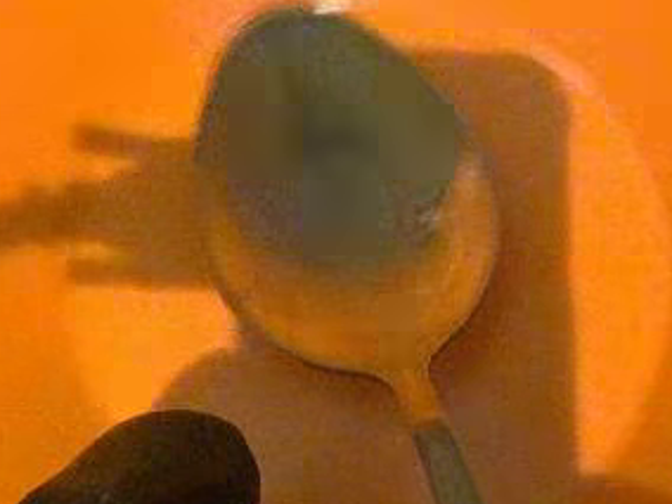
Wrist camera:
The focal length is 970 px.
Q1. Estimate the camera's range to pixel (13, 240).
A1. ~132 millimeters

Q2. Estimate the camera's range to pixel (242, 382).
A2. ~128 millimeters

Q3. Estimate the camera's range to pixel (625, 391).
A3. ~121 millimeters

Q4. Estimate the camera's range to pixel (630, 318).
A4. ~124 millimeters

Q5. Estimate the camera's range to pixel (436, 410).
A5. ~115 millimeters

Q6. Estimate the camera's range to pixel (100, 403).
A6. ~126 millimeters

